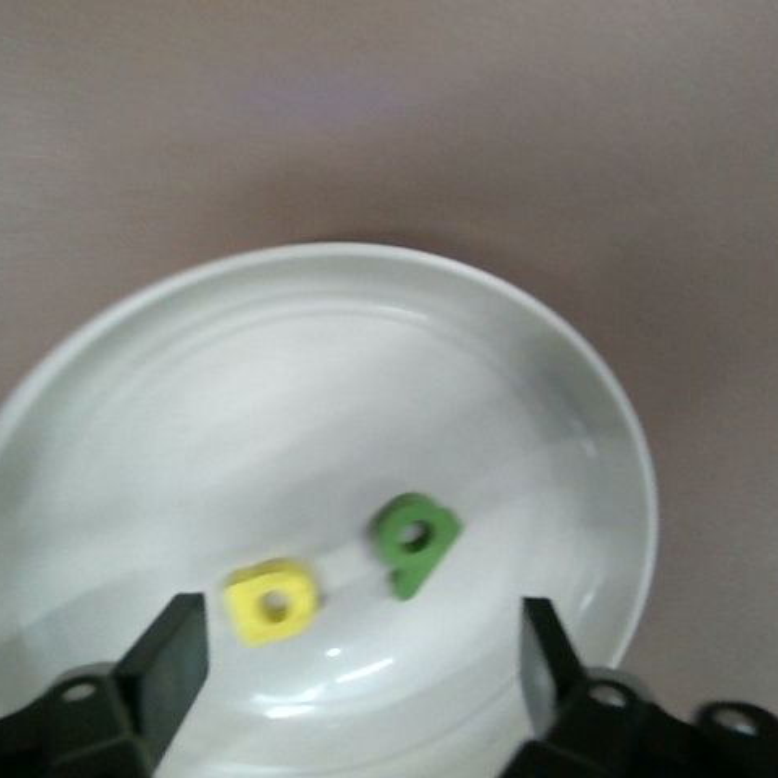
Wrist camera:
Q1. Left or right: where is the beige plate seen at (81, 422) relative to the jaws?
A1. left

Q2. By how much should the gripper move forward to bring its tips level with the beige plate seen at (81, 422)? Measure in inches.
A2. ~0.3in

